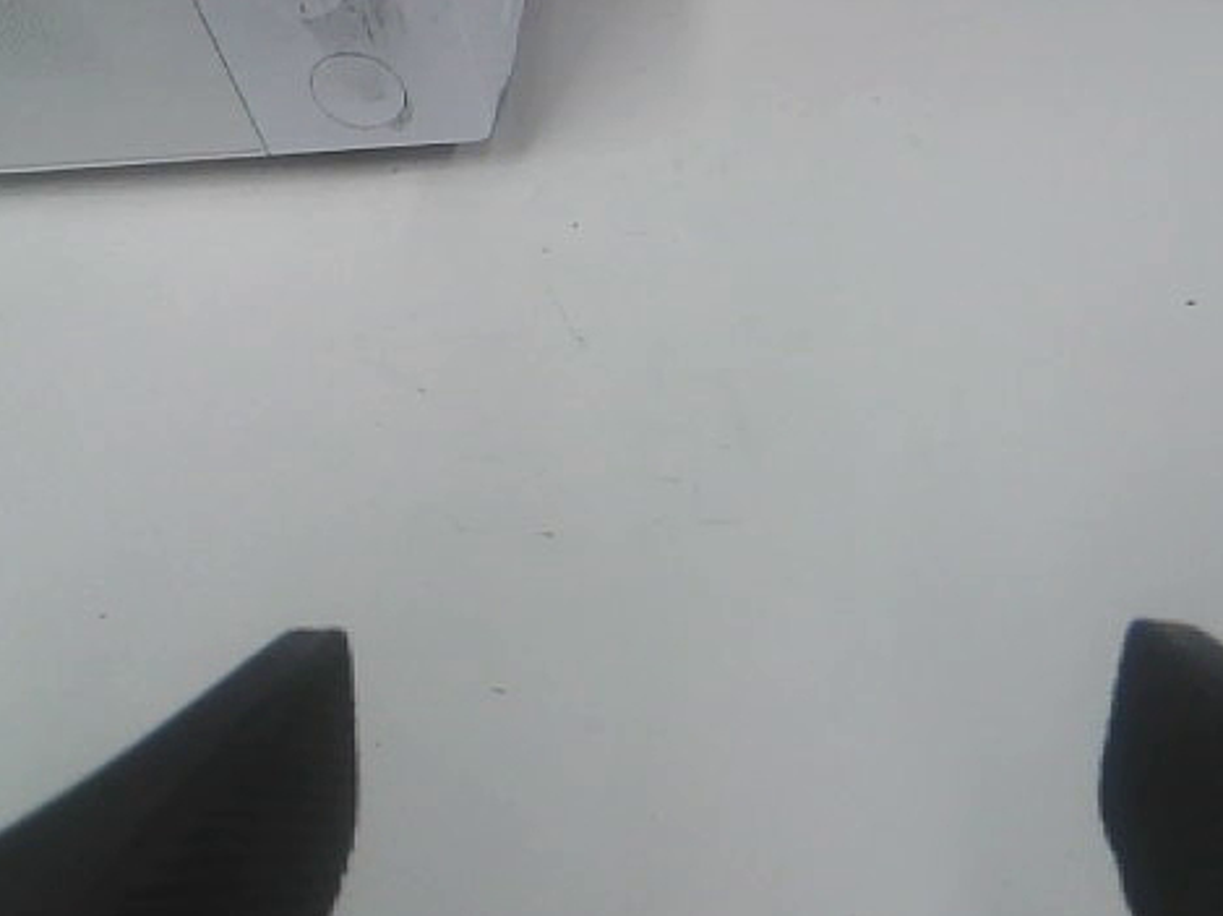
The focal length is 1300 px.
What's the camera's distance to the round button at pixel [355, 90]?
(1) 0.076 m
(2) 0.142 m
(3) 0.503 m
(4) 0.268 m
(3)
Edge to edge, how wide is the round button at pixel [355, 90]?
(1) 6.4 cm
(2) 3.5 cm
(2)
